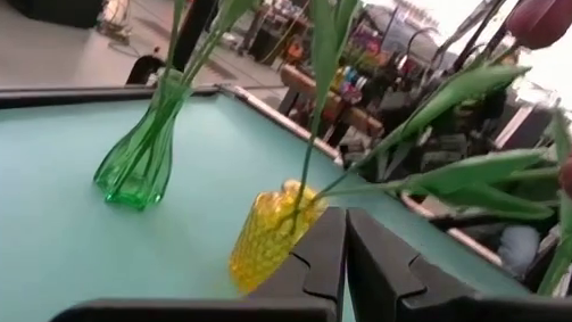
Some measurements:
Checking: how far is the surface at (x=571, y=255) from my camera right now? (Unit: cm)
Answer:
24.0
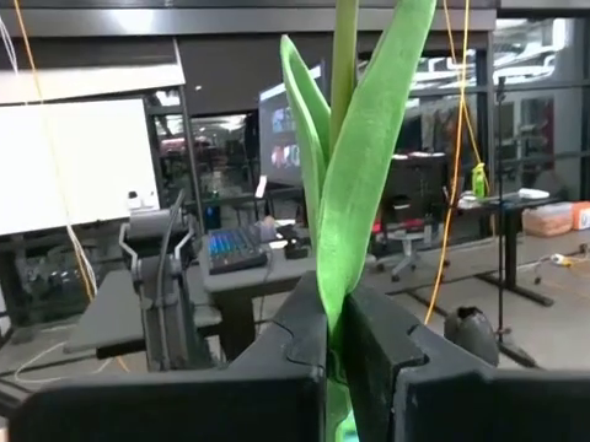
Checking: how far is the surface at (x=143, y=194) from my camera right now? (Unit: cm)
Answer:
306.1
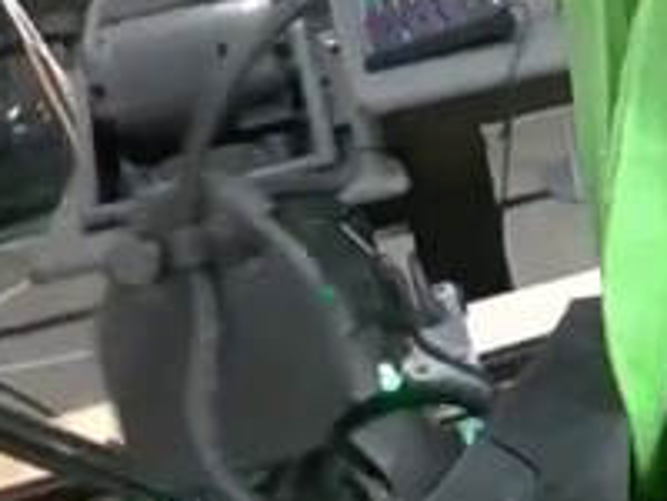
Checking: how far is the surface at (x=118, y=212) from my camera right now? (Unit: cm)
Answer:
33.0
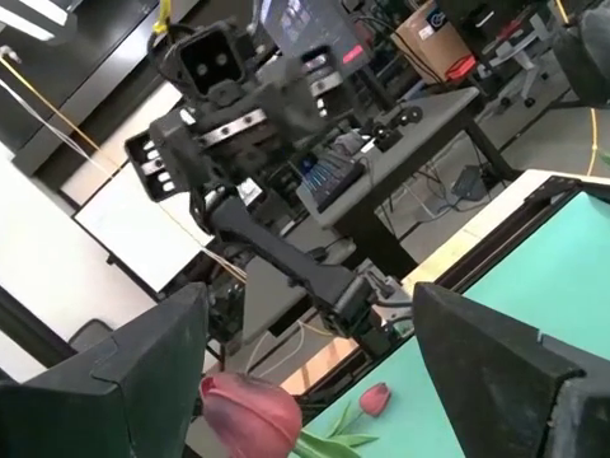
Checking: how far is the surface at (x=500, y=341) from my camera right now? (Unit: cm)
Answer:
7.4
